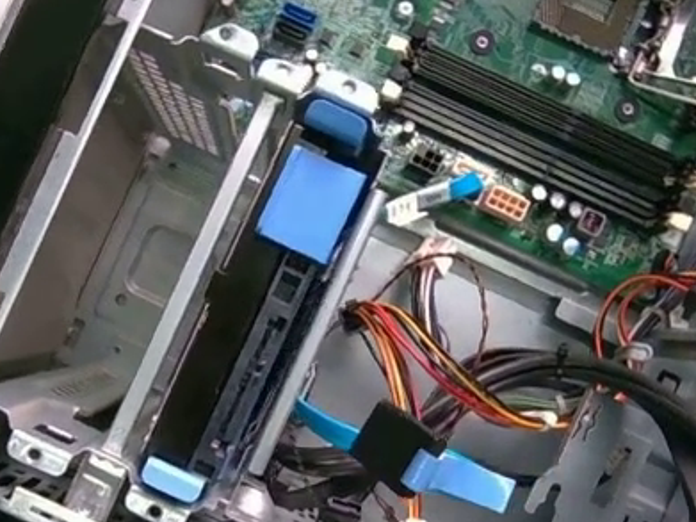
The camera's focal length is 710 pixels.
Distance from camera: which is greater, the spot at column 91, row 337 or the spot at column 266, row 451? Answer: the spot at column 91, row 337
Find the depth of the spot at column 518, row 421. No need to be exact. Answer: approx. 28 centimeters
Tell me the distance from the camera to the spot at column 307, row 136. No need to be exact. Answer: approx. 20 centimeters
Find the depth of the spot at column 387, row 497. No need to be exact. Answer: approx. 34 centimeters
